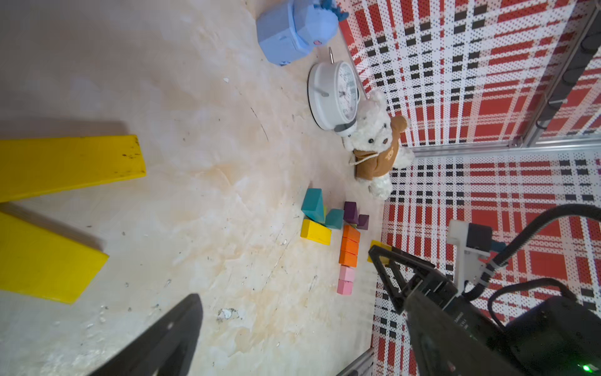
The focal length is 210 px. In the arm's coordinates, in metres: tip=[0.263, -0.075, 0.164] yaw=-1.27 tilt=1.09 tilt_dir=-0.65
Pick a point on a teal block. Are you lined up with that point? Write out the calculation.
Teal block: pixel (311, 208)
Where the gripper would land if lowered vertically: (150, 259)
Offset right in the image ≈ 0.227 m
Offset up in the image ≈ 0.036 m
Image right, in the arm's axes = (cos(yaw), sin(yaw)) = (cos(-1.27), sin(-1.27)) = (0.296, -0.955)
Image up, in the arm's axes = (-sin(yaw), cos(yaw)) = (0.955, 0.296)
Move = offset right × image right + offset up × image up = 0.227 × (0.296, -0.955) + 0.036 × (0.955, 0.296) = (0.102, -0.206) m
New position = tip + move = (0.263, -0.075) + (0.102, -0.206) = (0.365, -0.281) m
Length of the move = √(0.102² + (-0.206)²) = 0.230 m
Lined up (within 0.02 m)? 0.230 ≥ 0.02, so no
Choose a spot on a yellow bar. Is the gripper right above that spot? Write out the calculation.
Yellow bar: pixel (113, 155)
Where the gripper would land if lowered vertically: (150, 259)
Offset right in the image ≈ -0.032 m
Offset up in the image ≈ 0.075 m
Image right, in the arm's axes = (cos(yaw), sin(yaw)) = (cos(-1.27), sin(-1.27)) = (0.296, -0.955)
Image up, in the arm's axes = (-sin(yaw), cos(yaw)) = (0.955, 0.296)
Move = offset right × image right + offset up × image up = -0.032 × (0.296, -0.955) + 0.075 × (0.955, 0.296) = (0.062, 0.053) m
New position = tip + move = (0.263, -0.075) + (0.062, 0.053) = (0.325, -0.022) m
Length of the move = √(0.062² + 0.053²) = 0.082 m
Lined up (within 0.02 m)? 0.082 ≥ 0.02, so no
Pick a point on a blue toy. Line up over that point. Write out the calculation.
Blue toy: pixel (299, 25)
Where the gripper would land if lowered vertically: (150, 259)
Offset right in the image ≈ 0.110 m
Offset up in the image ≈ 0.236 m
Image right, in the arm's axes = (cos(yaw), sin(yaw)) = (cos(-1.27), sin(-1.27)) = (0.296, -0.955)
Image up, in the arm's axes = (-sin(yaw), cos(yaw)) = (0.955, 0.296)
Move = offset right × image right + offset up × image up = 0.110 × (0.296, -0.955) + 0.236 × (0.955, 0.296) = (0.258, -0.035) m
New position = tip + move = (0.263, -0.075) + (0.258, -0.035) = (0.521, -0.110) m
Length of the move = √(0.258² + (-0.035)²) = 0.260 m
Lined up before the move (within 0.02 m)? 0.260 ≥ 0.02, so no
